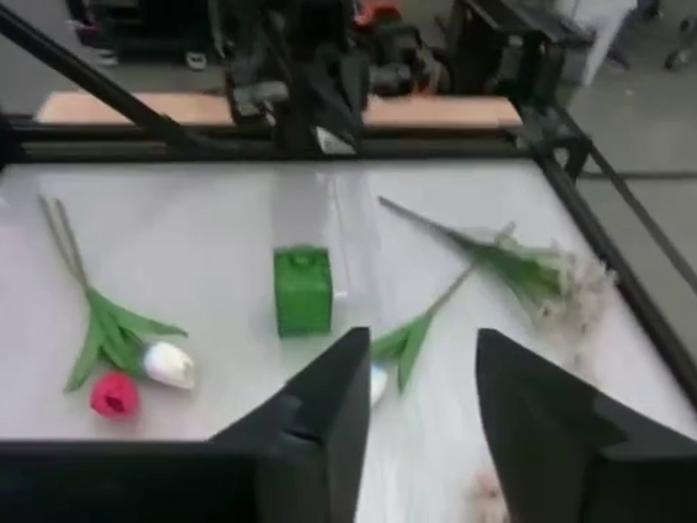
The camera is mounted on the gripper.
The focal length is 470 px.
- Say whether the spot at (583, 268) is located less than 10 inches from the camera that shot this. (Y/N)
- N.
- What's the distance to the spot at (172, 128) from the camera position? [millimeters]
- 606 millimeters from the camera.
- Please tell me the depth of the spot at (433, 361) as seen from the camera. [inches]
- Maybe 17.7 inches.
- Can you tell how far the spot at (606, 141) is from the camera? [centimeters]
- Looks like 239.1 centimeters.
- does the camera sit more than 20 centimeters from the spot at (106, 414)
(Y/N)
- Y.
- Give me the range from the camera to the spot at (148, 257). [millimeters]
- It's 520 millimeters away.
